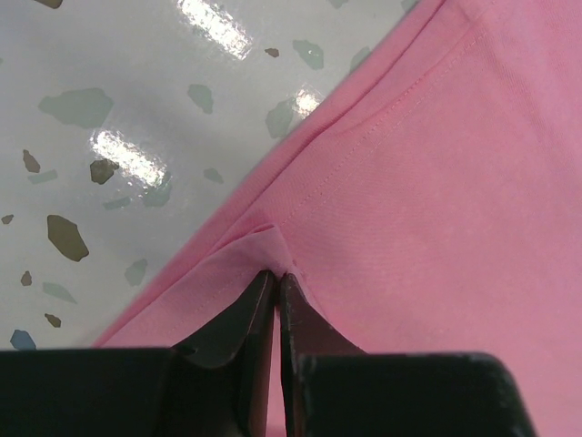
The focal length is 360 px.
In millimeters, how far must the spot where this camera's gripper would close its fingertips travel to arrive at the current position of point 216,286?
29

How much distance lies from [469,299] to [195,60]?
0.548 feet

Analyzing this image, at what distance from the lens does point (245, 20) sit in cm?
12.7

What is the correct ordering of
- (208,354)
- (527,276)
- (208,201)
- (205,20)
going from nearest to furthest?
(208,354), (205,20), (208,201), (527,276)

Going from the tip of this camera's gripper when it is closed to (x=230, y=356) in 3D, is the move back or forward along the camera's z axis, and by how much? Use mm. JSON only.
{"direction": "back", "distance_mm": 83}

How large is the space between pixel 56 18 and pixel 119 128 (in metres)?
0.039

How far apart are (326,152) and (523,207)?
0.100 metres

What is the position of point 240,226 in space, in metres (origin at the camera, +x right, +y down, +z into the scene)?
(-0.024, 0.002, 0.148)

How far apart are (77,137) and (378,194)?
12.2 cm

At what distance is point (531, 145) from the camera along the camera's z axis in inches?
6.19

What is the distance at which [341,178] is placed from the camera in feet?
0.493

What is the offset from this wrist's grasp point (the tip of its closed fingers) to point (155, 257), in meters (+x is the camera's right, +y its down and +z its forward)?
(-0.052, -0.009, 0.002)

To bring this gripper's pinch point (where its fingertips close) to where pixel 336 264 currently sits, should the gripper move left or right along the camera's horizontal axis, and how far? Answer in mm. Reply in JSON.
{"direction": "right", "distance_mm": 27}

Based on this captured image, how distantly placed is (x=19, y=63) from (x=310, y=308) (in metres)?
0.129

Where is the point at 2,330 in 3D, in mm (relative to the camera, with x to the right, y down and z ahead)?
(-128, 47, 152)

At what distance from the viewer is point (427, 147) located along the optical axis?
15.1cm

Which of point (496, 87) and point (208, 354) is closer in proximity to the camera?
point (208, 354)

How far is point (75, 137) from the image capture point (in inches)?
5.17

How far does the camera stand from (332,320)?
0.565ft

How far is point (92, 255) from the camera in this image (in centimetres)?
14.7

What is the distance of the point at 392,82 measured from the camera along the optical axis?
5.51 inches

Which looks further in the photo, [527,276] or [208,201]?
[527,276]

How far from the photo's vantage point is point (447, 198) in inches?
6.30

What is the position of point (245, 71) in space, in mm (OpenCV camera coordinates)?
(-19, -56, 132)

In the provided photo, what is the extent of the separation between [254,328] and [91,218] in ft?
0.310

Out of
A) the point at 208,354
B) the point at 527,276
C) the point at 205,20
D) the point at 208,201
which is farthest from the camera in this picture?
the point at 527,276

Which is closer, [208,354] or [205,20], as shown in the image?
[208,354]
